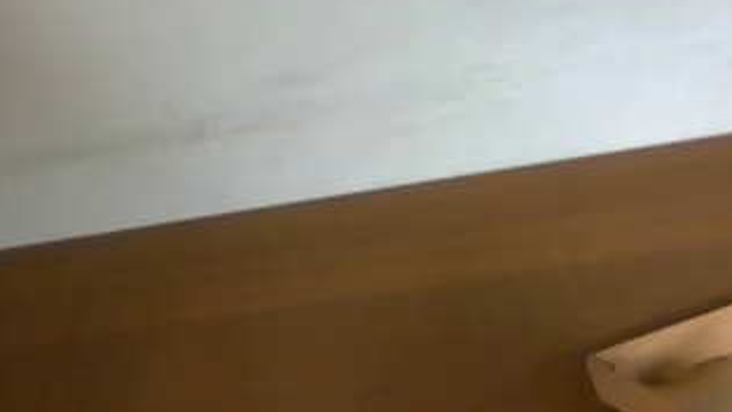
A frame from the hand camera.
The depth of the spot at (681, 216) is 0.81 metres.
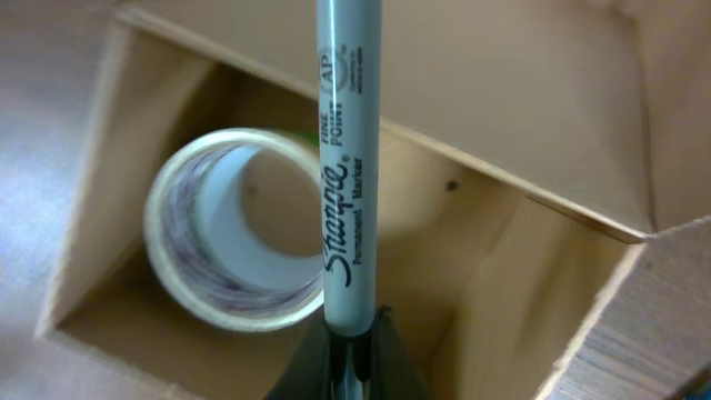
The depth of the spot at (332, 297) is 0.08 metres.
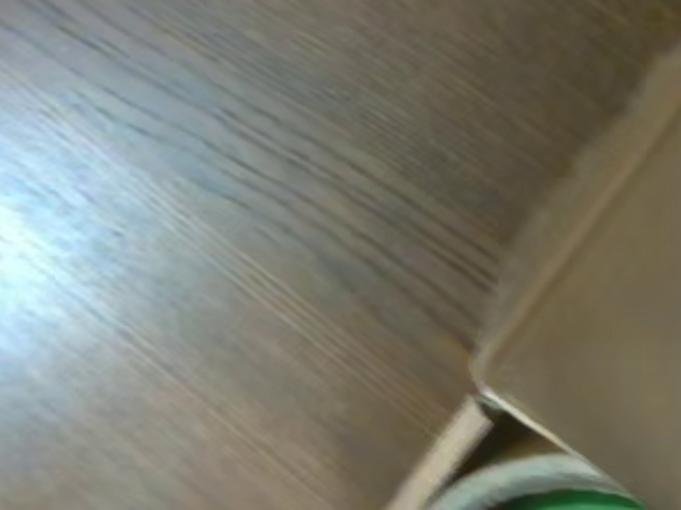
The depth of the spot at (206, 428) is 0.26 metres.
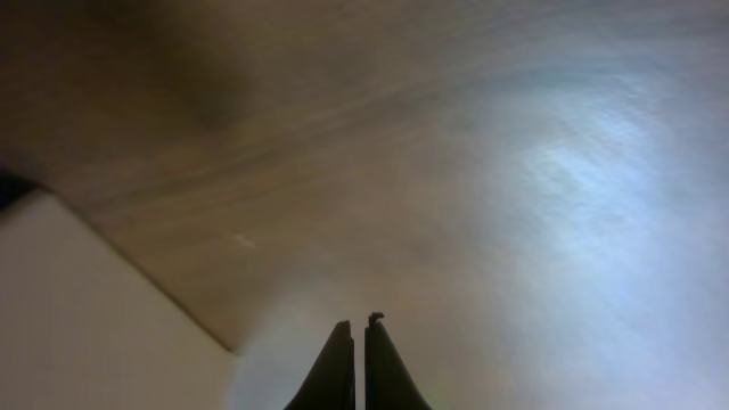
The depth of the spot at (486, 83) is 0.13 metres.
